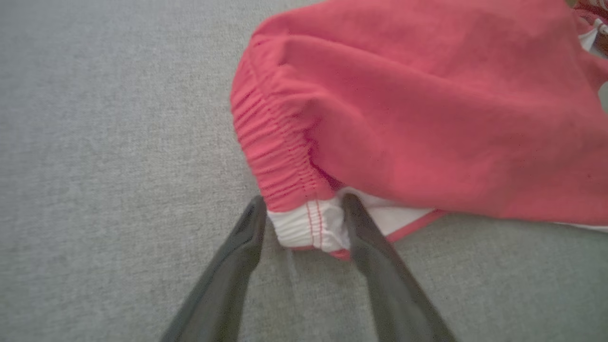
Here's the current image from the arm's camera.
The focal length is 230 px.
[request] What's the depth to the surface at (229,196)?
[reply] about 113 millimetres
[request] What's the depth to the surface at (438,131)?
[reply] about 99 millimetres
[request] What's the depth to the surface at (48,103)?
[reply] about 120 millimetres
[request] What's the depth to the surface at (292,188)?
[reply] about 89 millimetres
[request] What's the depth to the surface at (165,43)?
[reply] about 153 millimetres
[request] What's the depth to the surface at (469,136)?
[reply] about 101 millimetres
